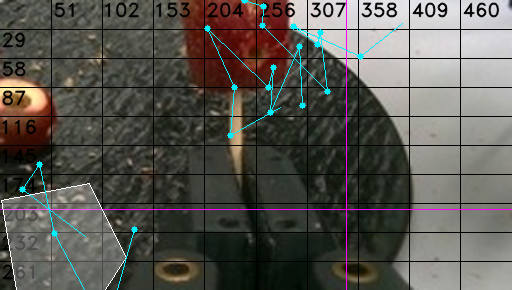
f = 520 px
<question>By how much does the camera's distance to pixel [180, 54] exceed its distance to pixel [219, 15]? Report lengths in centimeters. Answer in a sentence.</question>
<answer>The extra depth of pixel [180, 54] over pixel [219, 15] is 18.2 cm.</answer>
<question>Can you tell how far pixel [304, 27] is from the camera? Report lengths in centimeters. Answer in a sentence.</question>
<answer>From the lens, pixel [304, 27] is about 33.5 cm away.</answer>
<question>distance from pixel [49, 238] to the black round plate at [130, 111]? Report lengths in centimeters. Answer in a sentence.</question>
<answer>The distance from pixel [49, 238] to the black round plate at [130, 111] is 7.8 cm.</answer>
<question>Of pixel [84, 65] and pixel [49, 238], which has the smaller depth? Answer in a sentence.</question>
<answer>The nearer to the camera, of pixel [84, 65] and pixel [49, 238], is pixel [49, 238].</answer>
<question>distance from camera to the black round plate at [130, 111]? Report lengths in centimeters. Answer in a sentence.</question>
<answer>Measured from the camera, the black round plate at [130, 111] is 22.3 cm away.</answer>
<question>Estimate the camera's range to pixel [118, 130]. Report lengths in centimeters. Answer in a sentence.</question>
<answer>From where the picture was taken, pixel [118, 130] is about 21.2 cm away.</answer>
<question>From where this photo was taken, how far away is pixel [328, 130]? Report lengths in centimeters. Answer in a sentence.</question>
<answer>Along the camera's viewing axis, pixel [328, 130] is 23.4 cm out.</answer>
